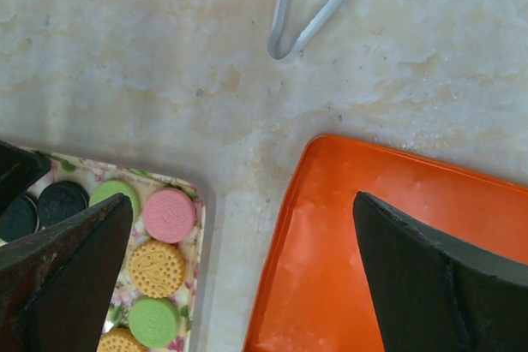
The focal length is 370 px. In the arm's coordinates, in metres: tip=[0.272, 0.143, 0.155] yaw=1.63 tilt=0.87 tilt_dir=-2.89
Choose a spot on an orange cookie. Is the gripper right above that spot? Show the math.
Orange cookie: pixel (157, 264)
Going straight down, the gripper lands at: (285, 171)
Offset right in the picture ≈ -0.103 m
Offset up in the picture ≈ -0.077 m
Picture right, in the arm's axes = (cos(yaw), sin(yaw)) = (cos(1.63), sin(1.63)) = (-0.059, 0.998)
Picture up, in the arm's axes = (-sin(yaw), cos(yaw)) = (-0.998, -0.059)
Move = offset right · picture right + offset up · picture up = -0.103 · (-0.059, 0.998) + (-0.077) · (-0.998, -0.059) = (0.083, -0.098) m
New position = tip + move = (0.272, 0.143) + (0.083, -0.098) = (0.355, 0.045) m
Length of the move = √(0.083² + (-0.098)²) = 0.128 m
Lined up (within 0.02 m)? 0.128 ≥ 0.02, so no
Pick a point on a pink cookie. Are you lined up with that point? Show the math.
Pink cookie: pixel (170, 215)
Going straight down, the gripper lands at: (285, 171)
Offset right in the picture ≈ -0.091 m
Offset up in the picture ≈ -0.037 m
Picture right, in the arm's axes = (cos(yaw), sin(yaw)) = (cos(1.63), sin(1.63)) = (-0.059, 0.998)
Picture up, in the arm's axes = (-sin(yaw), cos(yaw)) = (-0.998, -0.059)
Move = offset right · picture right + offset up · picture up = -0.091 · (-0.059, 0.998) + (-0.037) · (-0.998, -0.059) = (0.042, -0.089) m
New position = tip + move = (0.272, 0.143) + (0.042, -0.089) = (0.314, 0.054) m
Length of the move = √(0.042² + (-0.089)²) = 0.098 m
Lined up (within 0.02 m)? 0.098 ≥ 0.02, so no
